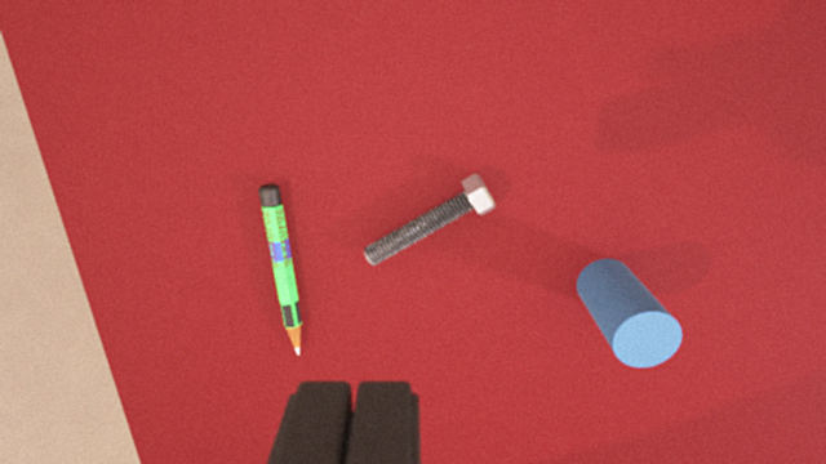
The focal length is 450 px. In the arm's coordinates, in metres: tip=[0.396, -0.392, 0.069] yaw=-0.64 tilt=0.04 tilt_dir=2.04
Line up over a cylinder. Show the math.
Cylinder: at (627, 313)
Where the gripper would land: (398, 198)
Error right in the picture ≈ 0.090 m
Error up in the picture ≈ -0.030 m
Picture right, in the arm's axes = (cos(yaw), sin(yaw)) = (cos(-0.64), sin(-0.64)) = (0.802, -0.597)
Picture up, in the arm's axes = (-sin(yaw), cos(yaw)) = (0.597, 0.802)
Move = error right · picture right + error up · picture up = 0.090 · (0.802, -0.597) + (-0.030) · (0.597, 0.802) = (0.054, -0.078) m
Goal = tip + move = (0.396, -0.392) + (0.054, -0.078) = (0.450, -0.470) m
Length of the move = √(0.054² + (-0.078)²) = 0.095 m
Lined up to begin with (within 0.02 m)? 0.095 ≥ 0.02, so no
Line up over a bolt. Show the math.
Bolt: at (433, 221)
Where the gripper would land: (398, 198)
Error right in the picture ≈ 0.015 m
Error up in the picture ≈ -0.006 m
Picture right, in the arm's axes = (cos(yaw), sin(yaw)) = (cos(-0.64), sin(-0.64)) = (0.802, -0.597)
Picture up, in the arm's axes = (-sin(yaw), cos(yaw)) = (0.597, 0.802)
Move = error right · picture right + error up · picture up = 0.015 · (0.802, -0.597) + (-0.006) · (0.597, 0.802) = (0.008, -0.014) m
Goal = tip + move = (0.396, -0.392) + (0.008, -0.014) = (0.404, -0.406) m
Length of the move = √(0.008² + (-0.014)²) = 0.016 m
Lined up to begin with (within 0.02 m)? 0.016 < 0.02, so yes
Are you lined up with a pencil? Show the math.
Pencil: at (282, 259)
Where the gripper would land: (398, 198)
Error right in the picture ≈ -0.053 m
Error up in the picture ≈ -0.027 m
Picture right, in the arm's axes = (cos(yaw), sin(yaw)) = (cos(-0.64), sin(-0.64)) = (0.802, -0.597)
Picture up, in the arm's axes = (-sin(yaw), cos(yaw)) = (0.597, 0.802)
Move = error right · picture right + error up · picture up = -0.053 · (0.802, -0.597) + (-0.027) · (0.597, 0.802) = (-0.059, 0.010) m
Goal = tip + move = (0.396, -0.392) + (-0.059, 0.010) = (0.337, -0.382) m
Length of the move = √((-0.059)² + 0.010²) = 0.060 m
Lined up (within 0.02 m)? 0.060 ≥ 0.02, so no
